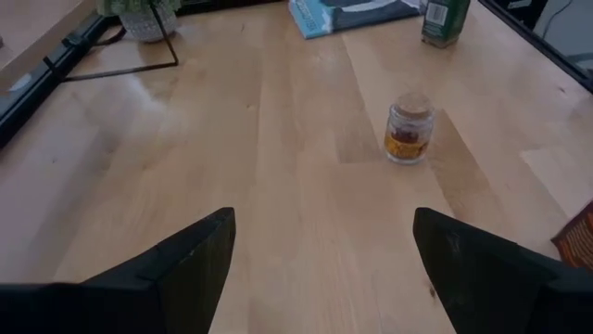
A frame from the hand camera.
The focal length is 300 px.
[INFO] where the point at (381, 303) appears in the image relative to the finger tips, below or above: below
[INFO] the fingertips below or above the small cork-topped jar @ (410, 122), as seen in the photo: below
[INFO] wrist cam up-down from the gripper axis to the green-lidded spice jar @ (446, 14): up by 11.5 cm
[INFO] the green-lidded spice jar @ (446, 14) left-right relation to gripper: right
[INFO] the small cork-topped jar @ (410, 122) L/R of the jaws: right
